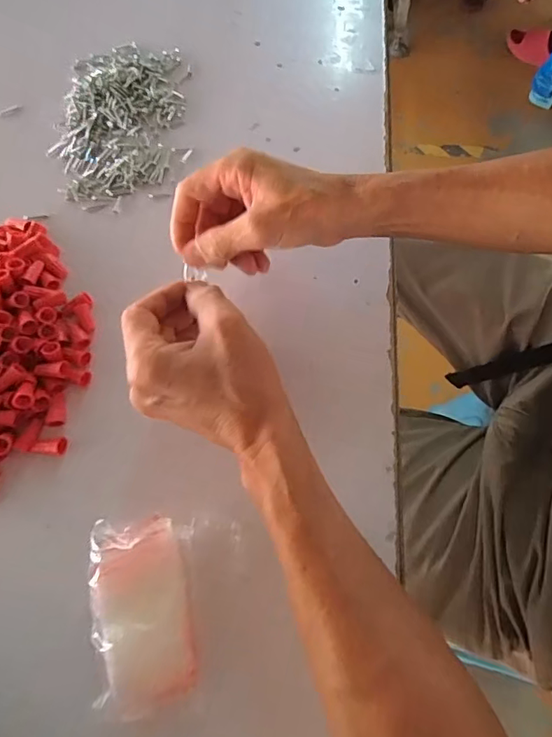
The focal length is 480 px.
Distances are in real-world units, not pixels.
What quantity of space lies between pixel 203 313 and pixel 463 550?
31.6cm

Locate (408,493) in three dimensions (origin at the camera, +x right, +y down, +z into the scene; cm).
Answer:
(13.1, 11.1, 47.7)

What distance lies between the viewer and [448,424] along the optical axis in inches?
21.16

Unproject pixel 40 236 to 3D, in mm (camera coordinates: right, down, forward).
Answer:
(-194, -117, 422)

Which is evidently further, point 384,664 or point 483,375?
point 483,375

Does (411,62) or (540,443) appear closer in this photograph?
(540,443)

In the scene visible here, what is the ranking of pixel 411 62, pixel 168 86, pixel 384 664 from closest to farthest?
pixel 384 664
pixel 168 86
pixel 411 62

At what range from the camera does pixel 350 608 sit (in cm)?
27.2

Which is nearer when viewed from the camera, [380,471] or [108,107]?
[380,471]

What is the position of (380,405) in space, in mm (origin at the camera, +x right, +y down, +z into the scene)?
(81, 23, 362)

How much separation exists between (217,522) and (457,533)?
22.4cm

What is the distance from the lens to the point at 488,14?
138.4 centimetres

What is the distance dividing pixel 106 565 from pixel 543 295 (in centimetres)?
43.5

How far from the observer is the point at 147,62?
18.71 inches

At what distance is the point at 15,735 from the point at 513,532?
0.37m

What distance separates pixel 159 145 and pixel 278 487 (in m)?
0.34

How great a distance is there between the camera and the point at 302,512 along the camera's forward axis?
28.3 centimetres

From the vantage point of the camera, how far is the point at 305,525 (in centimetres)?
28.3

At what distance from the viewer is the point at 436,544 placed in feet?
1.48

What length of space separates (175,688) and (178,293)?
0.23 metres

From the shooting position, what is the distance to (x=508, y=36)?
1.36m

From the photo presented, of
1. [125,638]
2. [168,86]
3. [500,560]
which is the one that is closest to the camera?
[125,638]

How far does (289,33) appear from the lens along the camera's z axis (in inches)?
18.56
